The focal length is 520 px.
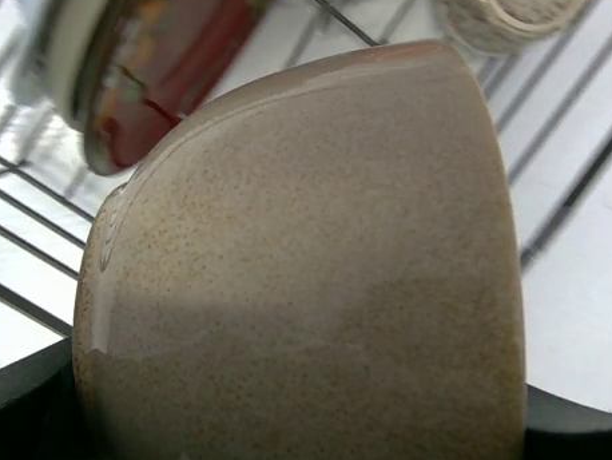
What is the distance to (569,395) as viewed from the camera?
39.8cm

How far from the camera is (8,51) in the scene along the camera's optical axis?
0.28m

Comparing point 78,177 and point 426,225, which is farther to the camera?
point 78,177

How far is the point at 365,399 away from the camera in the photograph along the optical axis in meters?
0.07

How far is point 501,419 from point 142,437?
5.0cm

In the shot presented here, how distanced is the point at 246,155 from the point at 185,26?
16.4cm

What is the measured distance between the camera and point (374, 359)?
0.07m

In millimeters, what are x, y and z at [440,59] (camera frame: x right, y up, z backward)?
(20, 25, -79)

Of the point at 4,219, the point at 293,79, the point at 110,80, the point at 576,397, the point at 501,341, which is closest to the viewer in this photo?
the point at 501,341

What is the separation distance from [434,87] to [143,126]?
0.19 m

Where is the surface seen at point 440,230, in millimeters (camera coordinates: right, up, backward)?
(17, 0, -67)

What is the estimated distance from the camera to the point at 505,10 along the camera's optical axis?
262 mm

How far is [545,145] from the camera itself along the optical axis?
352 millimetres

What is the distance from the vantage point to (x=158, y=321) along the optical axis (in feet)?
0.25

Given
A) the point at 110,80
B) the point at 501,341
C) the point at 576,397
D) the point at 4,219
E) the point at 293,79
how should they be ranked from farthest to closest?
the point at 576,397 > the point at 4,219 > the point at 110,80 > the point at 293,79 > the point at 501,341

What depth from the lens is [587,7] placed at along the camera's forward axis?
0.34 metres

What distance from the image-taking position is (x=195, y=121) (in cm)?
8.8

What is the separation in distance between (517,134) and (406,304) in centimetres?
31.6

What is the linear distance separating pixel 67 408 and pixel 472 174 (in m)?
0.07

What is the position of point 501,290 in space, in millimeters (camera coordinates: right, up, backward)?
(23, -7, -63)

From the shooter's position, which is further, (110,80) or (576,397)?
(576,397)

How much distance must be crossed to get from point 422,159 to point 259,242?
2.5 centimetres

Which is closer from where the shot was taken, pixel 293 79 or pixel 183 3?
pixel 293 79
